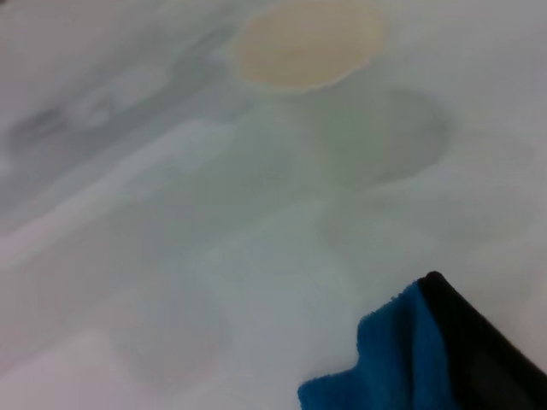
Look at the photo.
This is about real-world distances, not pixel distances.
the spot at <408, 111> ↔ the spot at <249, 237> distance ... 4.3 inches
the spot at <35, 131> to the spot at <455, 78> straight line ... 9.8 inches
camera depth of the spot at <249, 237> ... 10.1 inches
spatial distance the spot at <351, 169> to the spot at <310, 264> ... 2.2 inches
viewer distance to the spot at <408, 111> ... 10.8 inches
